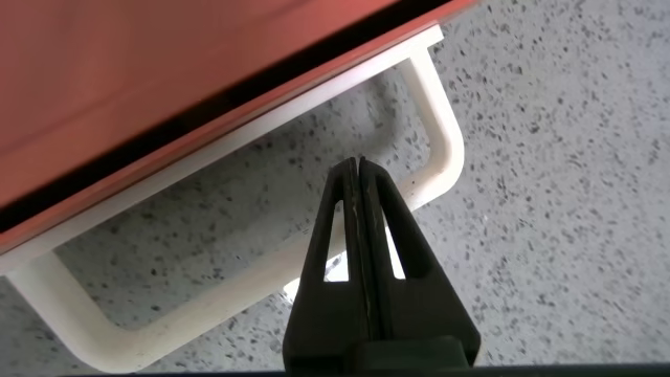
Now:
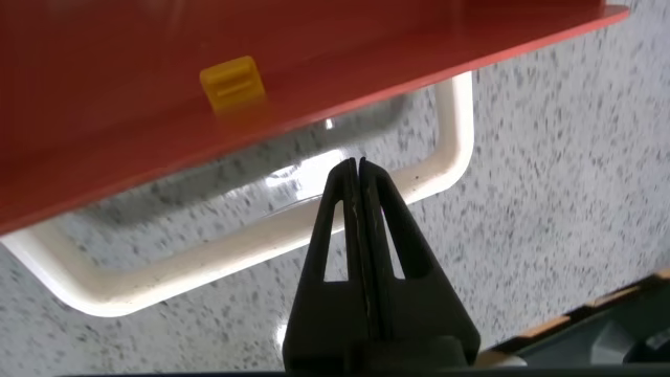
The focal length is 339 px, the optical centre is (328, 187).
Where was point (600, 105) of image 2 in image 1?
[661, 236]
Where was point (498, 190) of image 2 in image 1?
[585, 334]
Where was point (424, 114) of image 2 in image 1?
[491, 289]
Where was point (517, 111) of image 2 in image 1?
[577, 263]
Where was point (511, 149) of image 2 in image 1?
[583, 295]
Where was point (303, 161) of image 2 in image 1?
hidden
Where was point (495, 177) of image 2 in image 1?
[577, 323]
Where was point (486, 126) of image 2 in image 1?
[551, 283]
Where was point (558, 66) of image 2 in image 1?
[603, 218]
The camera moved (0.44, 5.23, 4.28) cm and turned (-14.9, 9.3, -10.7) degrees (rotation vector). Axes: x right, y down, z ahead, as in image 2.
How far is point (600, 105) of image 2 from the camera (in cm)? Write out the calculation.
Same point in image 1: (661, 236)
Lens distortion: small
With the camera's turn undone = (661, 236) rotated by (14.9, -9.3, 10.7) degrees = (557, 195)
Disparity in y = 195 - 105 = 90 px
Pixels from centre = 195 - 187 = 8 px
Depth = (focal length * move down - pixels from centre * move ahead) / disparity = (339 * 5.23 - 8 * 4.28) / 90 = (1772.97 - 34.24) / 90 = 1738.73 / 90 = 19.3 cm
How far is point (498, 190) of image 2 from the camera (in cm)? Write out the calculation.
Same point in image 1: (585, 334)
Lens distortion: small
With the camera's turn undone = (585, 334) rotated by (14.9, -9.3, 10.7) degrees = (473, 262)
Disparity in y = 262 - 190 = 72 px
Pixels from centre = 262 - 187 = 75 px
Depth = (focal length * move down - pixels from centre * move ahead) / disparity = (339 * 5.23 - 75 * 4.28) / 72 = (1772.97 - 321) / 72 = 1451.97 / 72 = 20.2 cm
